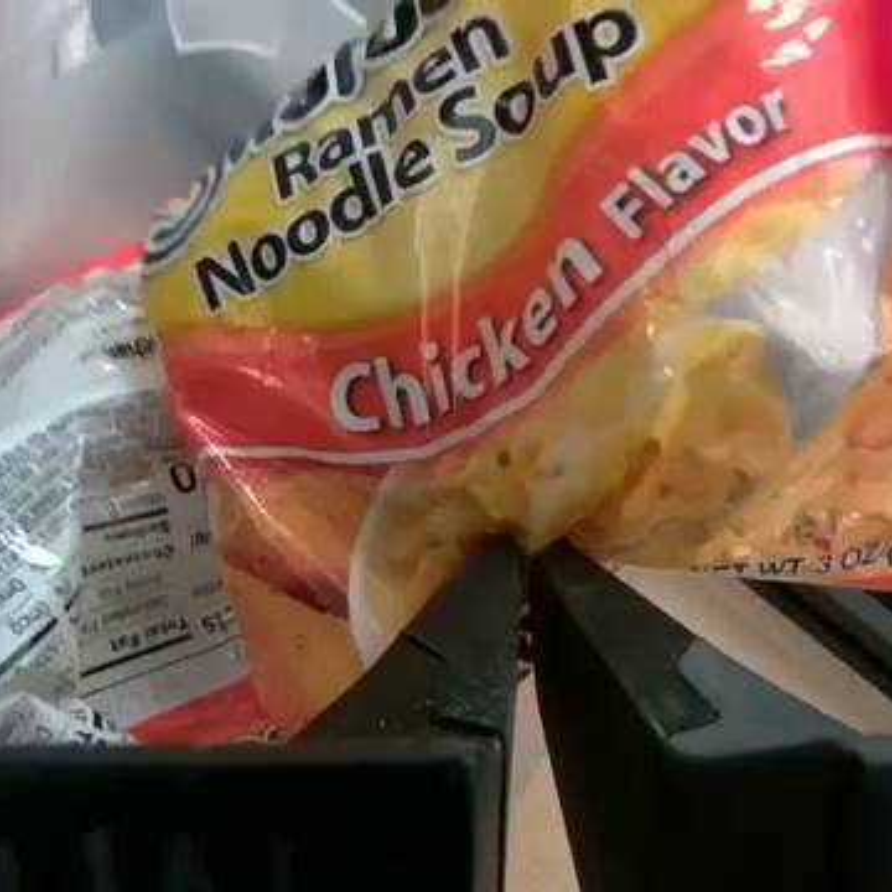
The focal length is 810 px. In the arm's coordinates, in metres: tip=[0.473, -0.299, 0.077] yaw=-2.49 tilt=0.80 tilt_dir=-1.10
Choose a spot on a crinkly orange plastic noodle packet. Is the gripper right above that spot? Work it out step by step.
Crinkly orange plastic noodle packet: at (561, 288)
Where the gripper would land: (542, 585)
Offset right in the picture ≈ -0.004 m
Offset up in the picture ≈ 0.027 m
Picture right, in the arm's axes = (cos(yaw), sin(yaw)) = (cos(-2.49), sin(-2.49)) = (-0.795, -0.606)
Picture up, in the arm's axes = (-sin(yaw), cos(yaw)) = (0.606, -0.795)
Move = offset right · picture right + offset up · picture up = -0.004 · (-0.795, -0.606) + 0.027 · (0.606, -0.795) = (0.020, -0.019) m
Target = tip + move = (0.473, -0.299) + (0.020, -0.019) = (0.493, -0.318) m
Length of the move = √(0.020² + (-0.019)²) = 0.028 m
Lined up (within 0.02 m)? 0.028 ≥ 0.02, so no
